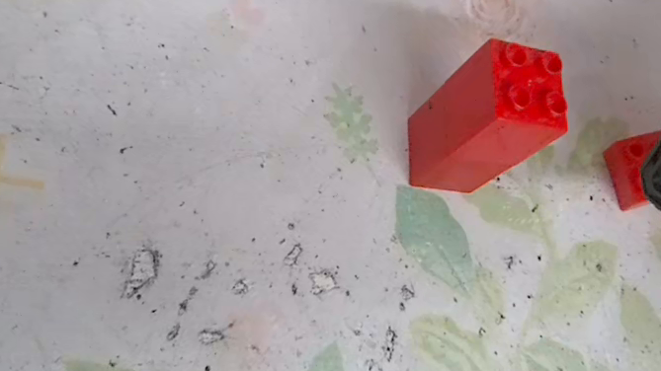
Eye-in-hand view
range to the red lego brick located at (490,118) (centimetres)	24.3
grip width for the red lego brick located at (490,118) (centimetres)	4.2
